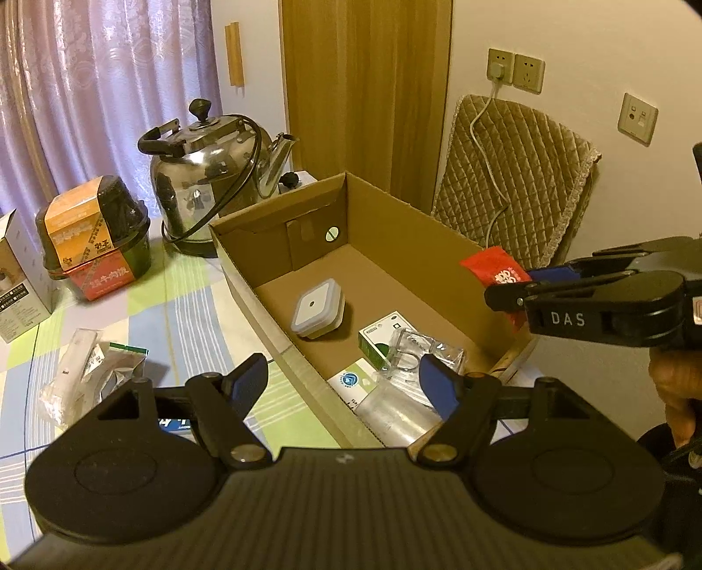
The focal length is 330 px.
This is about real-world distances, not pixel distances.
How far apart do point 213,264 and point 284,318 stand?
0.177 meters

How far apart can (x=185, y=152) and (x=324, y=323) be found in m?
0.282

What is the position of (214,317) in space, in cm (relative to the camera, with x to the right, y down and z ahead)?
(-17.9, 5.1, 42.2)

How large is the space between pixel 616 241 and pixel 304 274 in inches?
27.08

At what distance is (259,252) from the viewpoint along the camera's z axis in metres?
0.429

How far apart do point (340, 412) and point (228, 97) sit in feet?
4.020

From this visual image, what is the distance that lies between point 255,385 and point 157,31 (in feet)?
4.840

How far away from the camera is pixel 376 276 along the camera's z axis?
47.4 cm

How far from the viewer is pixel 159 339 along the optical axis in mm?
391

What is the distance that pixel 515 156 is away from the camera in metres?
0.664

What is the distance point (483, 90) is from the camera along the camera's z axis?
71.0 centimetres

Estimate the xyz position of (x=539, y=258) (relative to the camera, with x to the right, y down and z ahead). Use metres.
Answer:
(0.459, -0.053, 0.674)

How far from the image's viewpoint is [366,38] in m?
0.609

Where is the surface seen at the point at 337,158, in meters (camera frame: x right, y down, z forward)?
(-0.020, -0.306, 0.779)

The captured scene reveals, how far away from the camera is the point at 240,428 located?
6.8cm

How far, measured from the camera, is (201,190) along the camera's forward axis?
0.452 meters

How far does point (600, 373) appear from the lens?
66.7cm

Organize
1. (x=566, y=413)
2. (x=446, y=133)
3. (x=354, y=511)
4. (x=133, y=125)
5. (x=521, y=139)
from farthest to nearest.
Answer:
1. (x=133, y=125)
2. (x=446, y=133)
3. (x=521, y=139)
4. (x=566, y=413)
5. (x=354, y=511)

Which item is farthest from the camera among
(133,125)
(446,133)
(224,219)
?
(133,125)

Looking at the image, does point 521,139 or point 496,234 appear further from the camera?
point 496,234

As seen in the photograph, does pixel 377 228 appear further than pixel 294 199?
Yes

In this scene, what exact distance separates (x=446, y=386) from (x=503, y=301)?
11.0 centimetres
